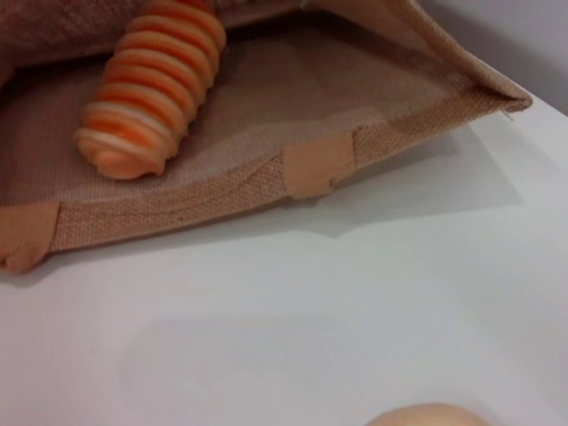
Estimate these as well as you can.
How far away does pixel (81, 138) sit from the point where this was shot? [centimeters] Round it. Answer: 33cm
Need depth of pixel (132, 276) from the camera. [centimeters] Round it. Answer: 31cm
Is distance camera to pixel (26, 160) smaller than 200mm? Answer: No
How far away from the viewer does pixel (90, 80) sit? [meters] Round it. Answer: 0.41m
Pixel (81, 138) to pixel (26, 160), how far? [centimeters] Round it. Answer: 5cm
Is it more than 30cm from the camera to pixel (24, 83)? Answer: Yes
